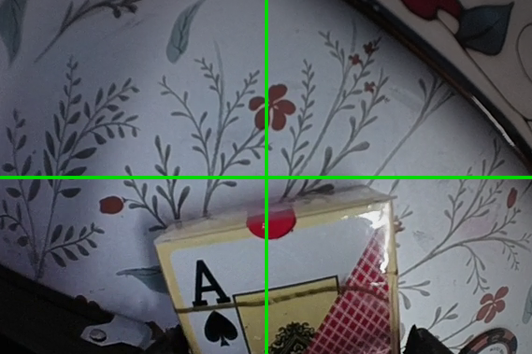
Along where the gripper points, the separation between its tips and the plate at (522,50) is 41 mm.
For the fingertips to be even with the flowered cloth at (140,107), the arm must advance 31 mm.
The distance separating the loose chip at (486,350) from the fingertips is 95 mm.
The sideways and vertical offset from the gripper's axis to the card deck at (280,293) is 5 mm to the left and 25 mm up.
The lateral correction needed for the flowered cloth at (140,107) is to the left.
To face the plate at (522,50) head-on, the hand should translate 83 mm to the right and 94 mm up.
